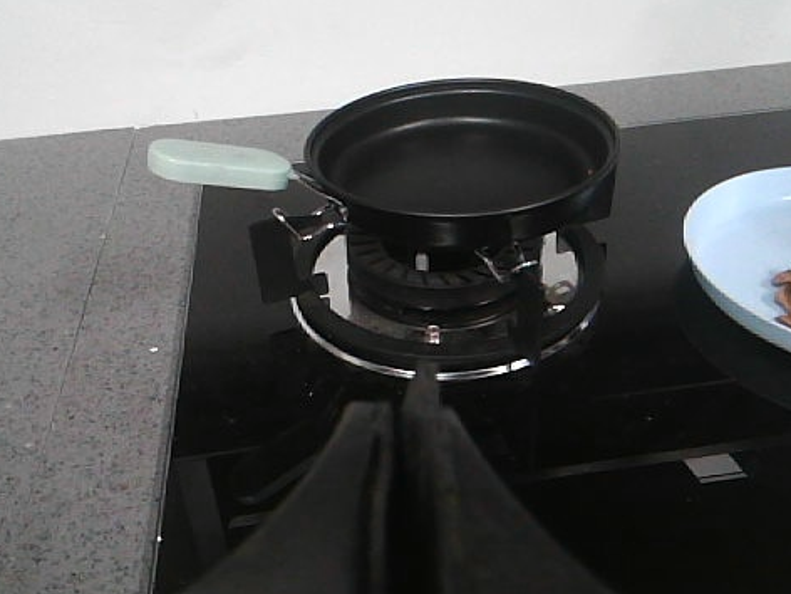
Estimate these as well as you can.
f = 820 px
| the plate/the pale-green handle closer to camera | pale-green handle |
| measured distance the plate at (759, 230) to the pale-green handle at (215, 163) (cm) | 32.3 |
| the pale-green handle length (cm) | 6.5 |
